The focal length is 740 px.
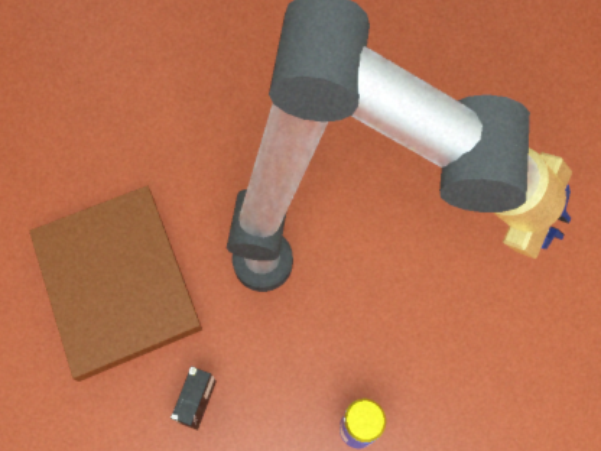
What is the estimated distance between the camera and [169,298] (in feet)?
3.64

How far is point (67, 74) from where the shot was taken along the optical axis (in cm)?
127.4

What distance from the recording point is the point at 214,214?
46.78 inches

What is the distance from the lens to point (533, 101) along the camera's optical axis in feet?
4.12

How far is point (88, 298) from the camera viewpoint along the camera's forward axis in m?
1.11

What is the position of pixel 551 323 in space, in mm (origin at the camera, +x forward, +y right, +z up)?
(1132, 375, -145)

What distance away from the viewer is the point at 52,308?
1104 mm

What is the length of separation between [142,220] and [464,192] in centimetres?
65.8

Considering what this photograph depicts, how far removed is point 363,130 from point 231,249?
372mm

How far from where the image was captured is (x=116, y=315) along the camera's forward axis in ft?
3.61

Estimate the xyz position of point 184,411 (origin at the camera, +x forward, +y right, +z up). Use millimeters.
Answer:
(1013, -155, -246)

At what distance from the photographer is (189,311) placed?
110.3 centimetres

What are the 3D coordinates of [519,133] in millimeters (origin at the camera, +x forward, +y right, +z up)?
(600, 177, 75)

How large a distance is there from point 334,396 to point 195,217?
349mm

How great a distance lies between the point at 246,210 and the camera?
90.1 centimetres
